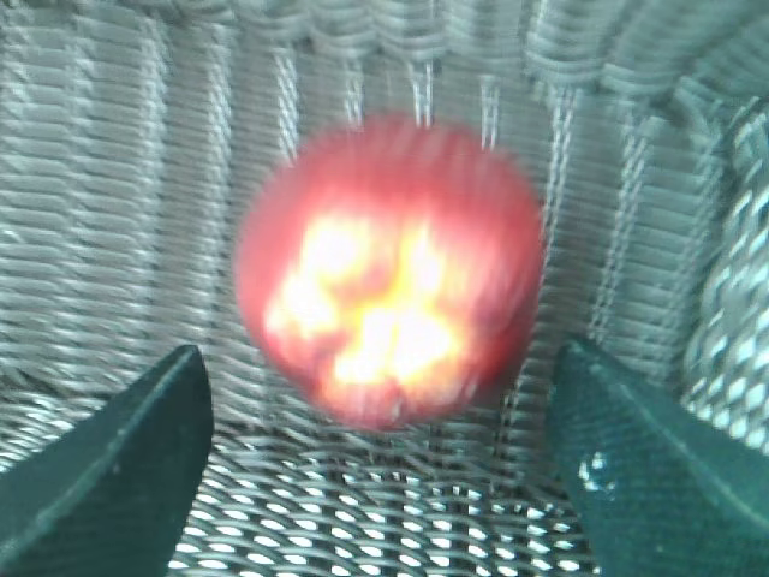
From the fingertips, the distance to the dark red round apple comes to 28 mm.
